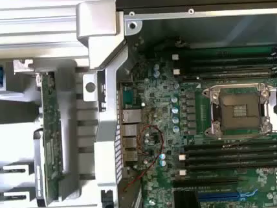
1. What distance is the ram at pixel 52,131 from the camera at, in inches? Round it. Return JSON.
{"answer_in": 13}
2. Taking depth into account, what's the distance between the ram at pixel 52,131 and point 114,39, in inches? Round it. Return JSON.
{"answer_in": 7}
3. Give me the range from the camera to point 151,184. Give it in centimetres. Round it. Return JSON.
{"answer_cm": 36}
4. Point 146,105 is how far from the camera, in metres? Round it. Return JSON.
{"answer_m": 0.36}
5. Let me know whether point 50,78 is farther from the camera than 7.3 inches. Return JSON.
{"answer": true}
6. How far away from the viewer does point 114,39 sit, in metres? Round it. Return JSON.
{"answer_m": 0.22}
